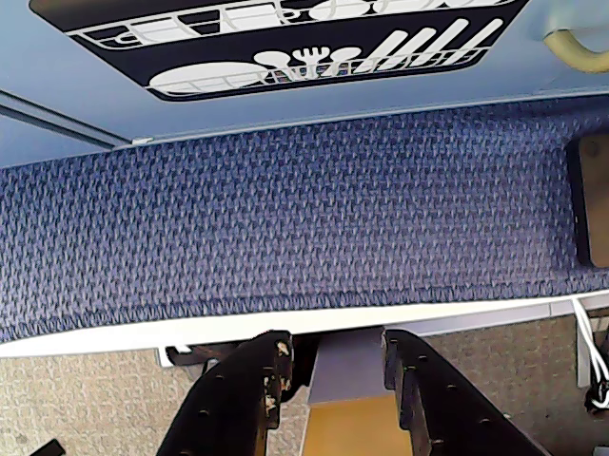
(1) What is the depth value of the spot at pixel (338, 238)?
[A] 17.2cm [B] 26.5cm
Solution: B
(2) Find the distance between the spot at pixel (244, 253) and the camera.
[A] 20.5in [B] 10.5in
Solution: B
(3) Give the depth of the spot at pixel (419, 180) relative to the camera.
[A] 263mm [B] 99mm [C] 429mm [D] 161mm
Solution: A
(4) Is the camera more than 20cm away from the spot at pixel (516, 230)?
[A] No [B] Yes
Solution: B
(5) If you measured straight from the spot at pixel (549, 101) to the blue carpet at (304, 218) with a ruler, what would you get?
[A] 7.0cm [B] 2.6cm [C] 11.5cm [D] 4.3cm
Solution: C
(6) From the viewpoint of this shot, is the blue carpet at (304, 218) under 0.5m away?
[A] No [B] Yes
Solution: B
